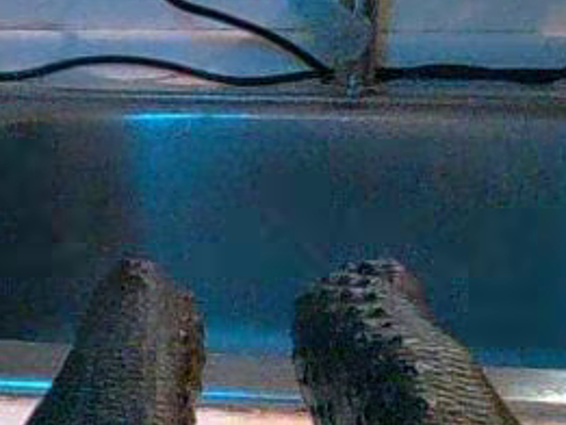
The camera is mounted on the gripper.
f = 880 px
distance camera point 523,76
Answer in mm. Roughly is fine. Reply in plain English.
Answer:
The camera sees point 523,76 at a depth of 596 millimeters.
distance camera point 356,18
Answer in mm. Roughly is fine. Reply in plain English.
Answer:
The camera sees point 356,18 at a depth of 526 millimeters.
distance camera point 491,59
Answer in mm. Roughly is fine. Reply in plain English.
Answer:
The camera sees point 491,59 at a depth of 600 millimeters.
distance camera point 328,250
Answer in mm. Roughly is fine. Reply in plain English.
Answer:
The camera sees point 328,250 at a depth of 534 millimeters.
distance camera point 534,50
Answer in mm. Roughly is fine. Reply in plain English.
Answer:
The camera sees point 534,50 at a depth of 598 millimeters.
